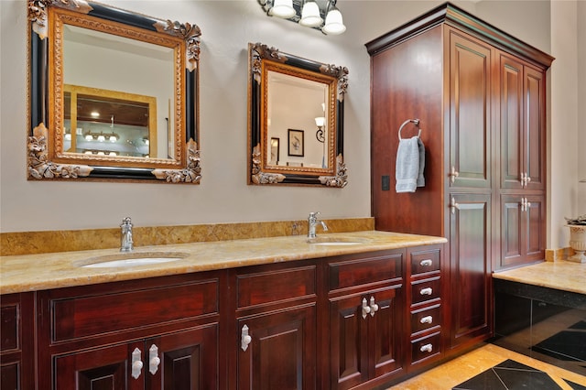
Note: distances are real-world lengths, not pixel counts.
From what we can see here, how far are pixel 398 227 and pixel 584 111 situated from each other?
2380mm

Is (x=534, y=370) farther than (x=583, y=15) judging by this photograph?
No

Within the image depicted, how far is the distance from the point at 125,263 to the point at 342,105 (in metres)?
1.71

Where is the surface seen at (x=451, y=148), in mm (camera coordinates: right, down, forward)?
(1027, -299, 2186)

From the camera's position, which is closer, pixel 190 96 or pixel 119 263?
pixel 119 263

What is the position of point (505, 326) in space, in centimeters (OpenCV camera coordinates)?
(154, 95, 245)

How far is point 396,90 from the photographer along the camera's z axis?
243 cm

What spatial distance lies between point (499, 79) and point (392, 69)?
82cm

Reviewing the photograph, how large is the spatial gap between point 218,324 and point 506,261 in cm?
229

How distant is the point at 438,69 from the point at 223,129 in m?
1.41

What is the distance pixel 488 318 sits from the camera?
2459 mm

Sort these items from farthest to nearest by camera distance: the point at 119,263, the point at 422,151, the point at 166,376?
the point at 422,151
the point at 119,263
the point at 166,376

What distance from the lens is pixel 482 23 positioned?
2.30 meters

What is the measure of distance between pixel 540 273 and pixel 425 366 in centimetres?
119

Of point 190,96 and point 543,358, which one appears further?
point 543,358

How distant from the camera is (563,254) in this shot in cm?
301

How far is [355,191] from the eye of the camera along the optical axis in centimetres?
251

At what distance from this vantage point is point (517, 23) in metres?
3.17

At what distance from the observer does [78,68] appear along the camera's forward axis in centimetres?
159

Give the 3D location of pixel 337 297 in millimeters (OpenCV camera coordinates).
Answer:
(221, 512, 1680)

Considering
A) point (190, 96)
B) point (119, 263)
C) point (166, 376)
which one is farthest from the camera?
point (190, 96)

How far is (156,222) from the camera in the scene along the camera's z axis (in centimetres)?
177

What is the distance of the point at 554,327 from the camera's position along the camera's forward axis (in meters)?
2.23
